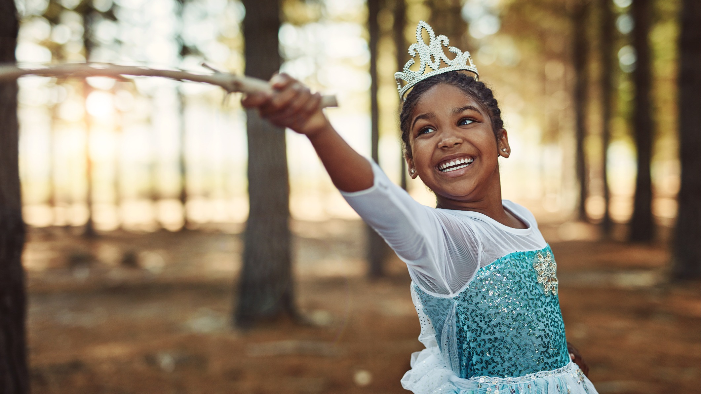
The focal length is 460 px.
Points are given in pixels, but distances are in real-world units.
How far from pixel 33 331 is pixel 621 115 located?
2214 centimetres

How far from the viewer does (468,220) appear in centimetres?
147

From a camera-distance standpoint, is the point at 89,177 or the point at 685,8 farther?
the point at 89,177

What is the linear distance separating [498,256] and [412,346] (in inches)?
180

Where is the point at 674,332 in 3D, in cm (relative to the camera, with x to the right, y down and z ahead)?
(417, 174, 592)

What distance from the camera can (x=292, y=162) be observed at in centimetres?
3077

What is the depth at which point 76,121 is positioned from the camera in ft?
58.7

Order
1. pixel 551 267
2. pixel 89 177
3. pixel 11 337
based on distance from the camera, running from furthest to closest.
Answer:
pixel 89 177 > pixel 11 337 > pixel 551 267

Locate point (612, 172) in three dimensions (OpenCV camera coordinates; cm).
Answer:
(2729, -258, 4788)

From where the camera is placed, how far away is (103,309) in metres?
8.04

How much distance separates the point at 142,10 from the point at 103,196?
28704 millimetres

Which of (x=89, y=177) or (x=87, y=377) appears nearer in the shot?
(x=87, y=377)

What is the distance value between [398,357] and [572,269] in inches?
262

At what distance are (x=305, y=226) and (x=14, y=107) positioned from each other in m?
18.8

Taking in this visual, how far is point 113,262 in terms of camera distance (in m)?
12.7

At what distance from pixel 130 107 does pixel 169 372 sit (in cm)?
1539

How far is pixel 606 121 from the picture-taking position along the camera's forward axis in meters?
15.9

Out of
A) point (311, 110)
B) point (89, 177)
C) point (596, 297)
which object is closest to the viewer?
point (311, 110)

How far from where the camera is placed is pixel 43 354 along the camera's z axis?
5.70 meters

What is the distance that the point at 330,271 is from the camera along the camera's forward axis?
37.2 feet

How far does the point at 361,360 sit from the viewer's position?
533 cm

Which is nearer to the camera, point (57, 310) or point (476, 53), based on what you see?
point (57, 310)

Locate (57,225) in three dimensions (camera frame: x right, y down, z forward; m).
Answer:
(-13.87, 1.33, 21.73)
